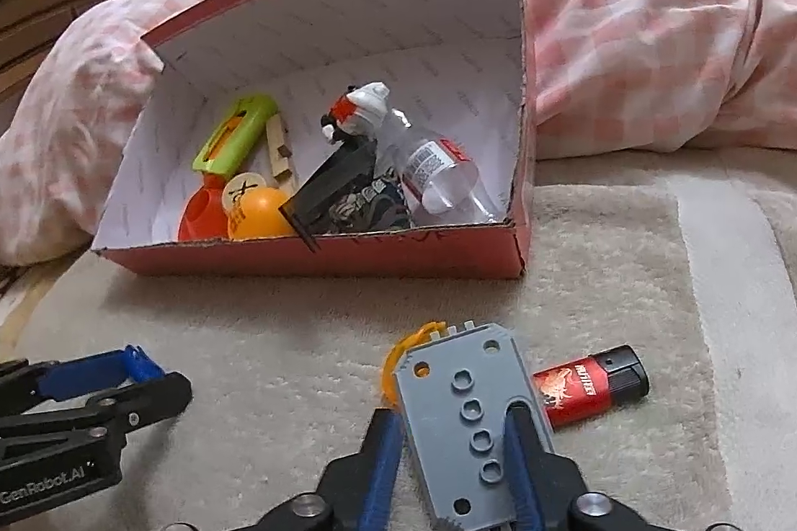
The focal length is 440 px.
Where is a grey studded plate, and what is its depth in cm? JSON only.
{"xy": [465, 400], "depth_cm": 13.3}
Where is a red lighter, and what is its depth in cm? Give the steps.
Position in the image: (588, 386)
Opposite edges: (584, 357), (602, 414)
Span in the image = √((602 − 584)² + (414 − 357)²) = 60 px
True span ≈ 2.0 cm
Distance from the camera = focal length × true span / span in the image = 440 × 2.0 / 60 = 14.7 cm
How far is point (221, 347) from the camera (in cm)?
19.7
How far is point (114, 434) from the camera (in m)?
0.119
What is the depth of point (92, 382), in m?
0.166
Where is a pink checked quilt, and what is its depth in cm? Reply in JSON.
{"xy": [707, 40], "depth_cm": 20.0}
